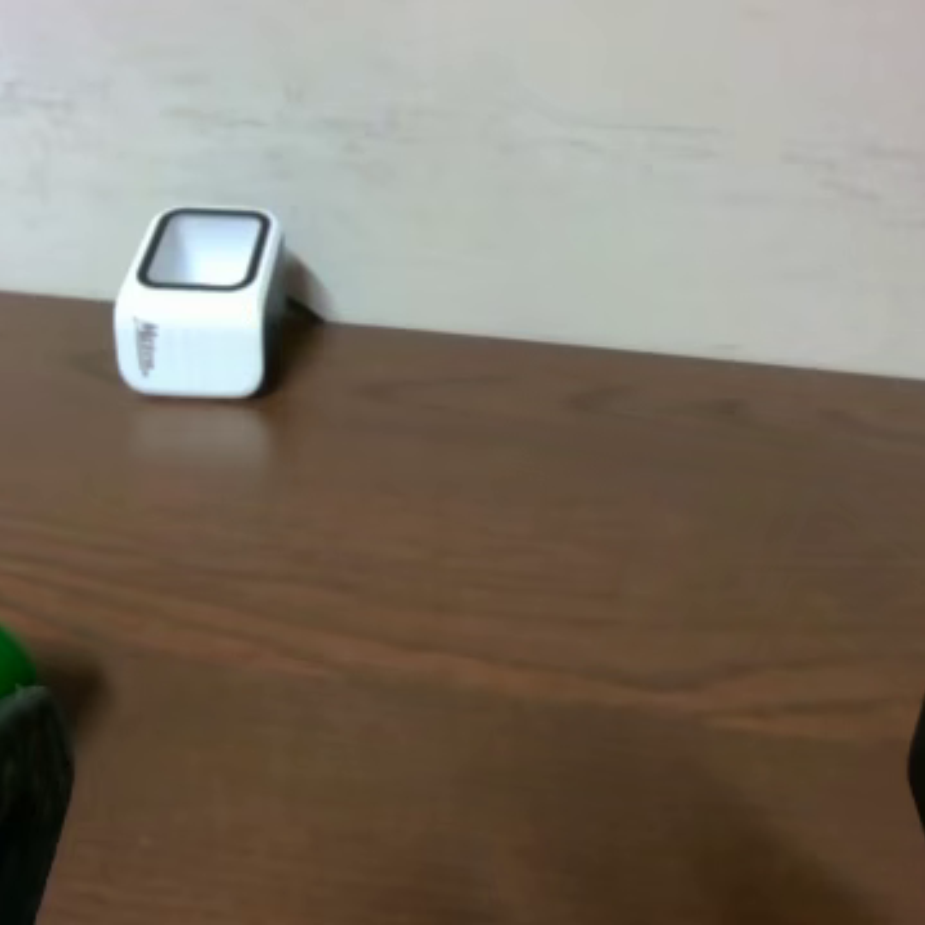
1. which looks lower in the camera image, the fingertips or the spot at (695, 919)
the spot at (695, 919)
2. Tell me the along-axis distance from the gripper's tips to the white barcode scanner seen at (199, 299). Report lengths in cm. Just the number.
40.4
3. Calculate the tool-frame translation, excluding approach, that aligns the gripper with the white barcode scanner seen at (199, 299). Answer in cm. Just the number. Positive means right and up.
[-16.6, -4.5]
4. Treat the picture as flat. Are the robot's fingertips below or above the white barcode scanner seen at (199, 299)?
below
